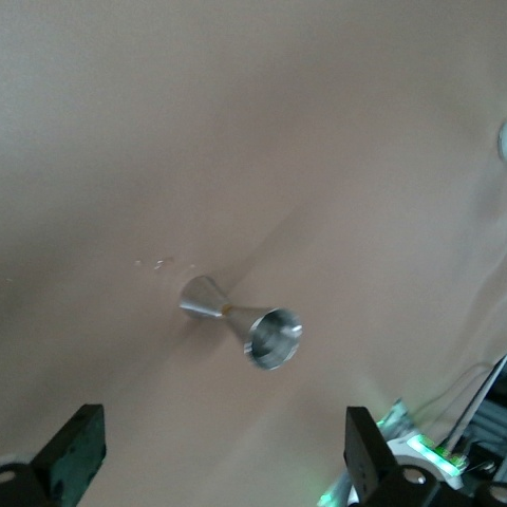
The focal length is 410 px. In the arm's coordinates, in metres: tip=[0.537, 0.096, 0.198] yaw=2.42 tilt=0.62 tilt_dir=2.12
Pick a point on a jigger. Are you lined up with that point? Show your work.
Jigger: at (268, 332)
Where the gripper would land if lowered vertically: (96, 283)
Offset right in the image ≈ 0.103 m
Offset up in the image ≈ -0.036 m
Image right, in the arm's axes = (cos(yaw), sin(yaw)) = (cos(2.42), sin(2.42)) = (-0.751, 0.661)
Image up, in the arm's axes = (-sin(yaw), cos(yaw)) = (-0.661, -0.751)
Move = offset right · image right + offset up · image up = 0.103 · (-0.751, 0.661) + (-0.036) · (-0.661, -0.751) = (-0.054, 0.095) m
Target = tip + move = (0.537, 0.096) + (-0.054, 0.095) = (0.483, 0.191) m
Length of the move = √((-0.054)² + 0.095²) = 0.109 m
Lined up (within 0.02 m)? 0.109 ≥ 0.02, so no
